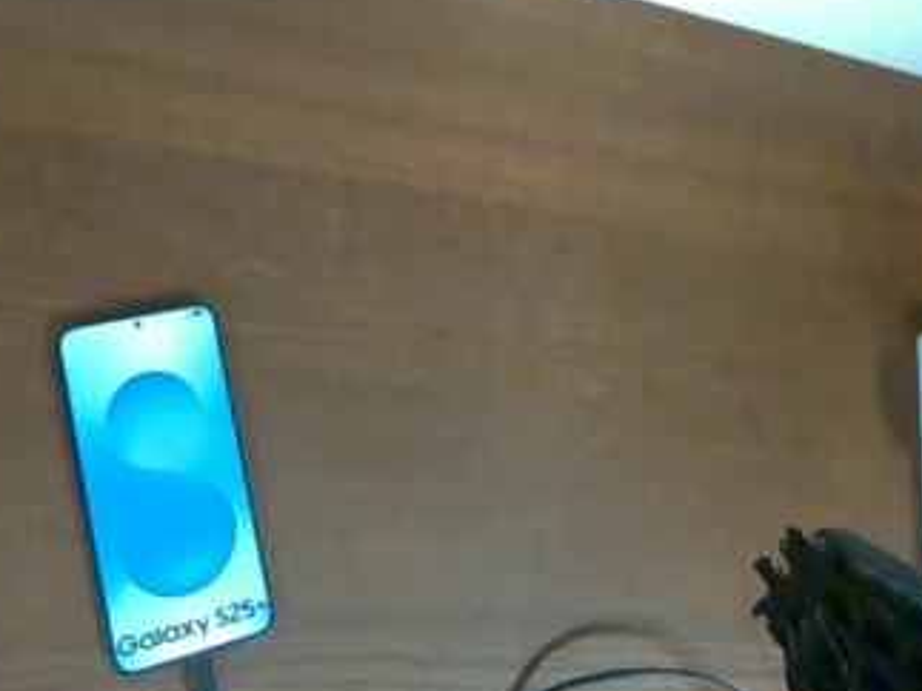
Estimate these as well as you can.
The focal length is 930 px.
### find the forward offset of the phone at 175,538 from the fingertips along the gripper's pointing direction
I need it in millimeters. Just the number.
253

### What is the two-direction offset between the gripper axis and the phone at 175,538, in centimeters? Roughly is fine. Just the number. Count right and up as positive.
-9, -24

